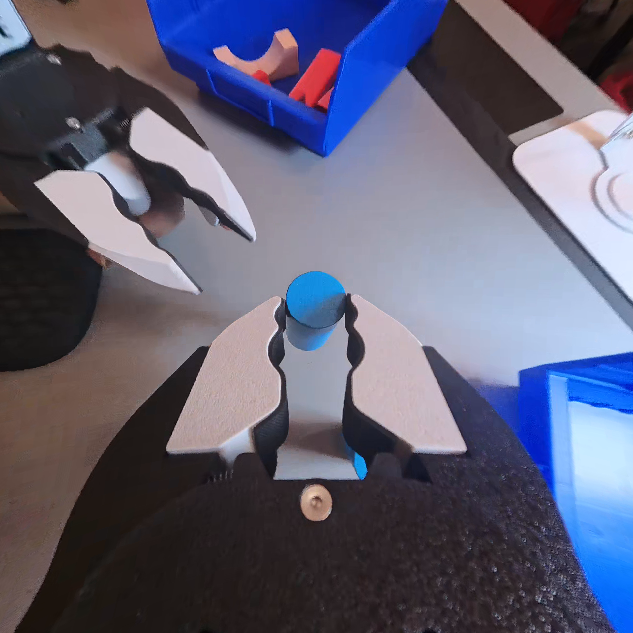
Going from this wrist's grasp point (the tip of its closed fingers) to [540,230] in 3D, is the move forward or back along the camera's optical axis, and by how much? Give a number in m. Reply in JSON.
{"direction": "forward", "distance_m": 0.125}

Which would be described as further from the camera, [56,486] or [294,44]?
[294,44]

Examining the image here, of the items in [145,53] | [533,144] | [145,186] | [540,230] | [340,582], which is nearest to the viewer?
[340,582]

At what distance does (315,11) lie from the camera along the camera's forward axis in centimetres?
36.3

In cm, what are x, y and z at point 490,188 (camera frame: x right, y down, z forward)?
(18.6, -13.7, 28.4)

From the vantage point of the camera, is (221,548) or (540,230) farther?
(540,230)

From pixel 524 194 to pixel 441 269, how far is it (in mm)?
134

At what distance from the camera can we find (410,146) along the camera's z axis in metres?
0.30

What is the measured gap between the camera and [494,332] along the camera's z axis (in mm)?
238

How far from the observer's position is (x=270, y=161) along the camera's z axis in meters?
0.29

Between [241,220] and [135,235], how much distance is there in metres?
0.06

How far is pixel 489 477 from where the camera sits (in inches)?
2.24

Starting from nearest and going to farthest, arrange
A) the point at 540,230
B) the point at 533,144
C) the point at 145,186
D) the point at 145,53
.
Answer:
the point at 145,186 → the point at 540,230 → the point at 533,144 → the point at 145,53

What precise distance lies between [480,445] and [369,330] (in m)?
0.05

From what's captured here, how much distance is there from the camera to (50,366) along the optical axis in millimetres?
222

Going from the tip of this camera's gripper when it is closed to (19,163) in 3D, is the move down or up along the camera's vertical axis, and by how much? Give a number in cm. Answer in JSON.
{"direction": "up", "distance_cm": 7.0}

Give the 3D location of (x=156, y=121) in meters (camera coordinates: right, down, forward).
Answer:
(-0.092, -0.113, 0.153)

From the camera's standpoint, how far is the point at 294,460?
0.673 feet

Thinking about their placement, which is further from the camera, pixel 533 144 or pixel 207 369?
pixel 533 144

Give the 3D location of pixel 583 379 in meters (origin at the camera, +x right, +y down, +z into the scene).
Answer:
(0.176, 0.042, 0.175)

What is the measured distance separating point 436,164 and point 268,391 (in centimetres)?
32.2

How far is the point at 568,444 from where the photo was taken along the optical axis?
0.17 m

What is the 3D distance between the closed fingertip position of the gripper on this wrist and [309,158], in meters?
0.22

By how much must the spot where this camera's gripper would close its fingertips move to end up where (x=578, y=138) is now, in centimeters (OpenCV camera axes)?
(29.7, -19.3, 15.6)

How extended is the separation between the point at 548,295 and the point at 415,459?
27.4 centimetres

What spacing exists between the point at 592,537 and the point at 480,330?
0.16 metres

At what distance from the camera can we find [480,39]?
1.163 ft
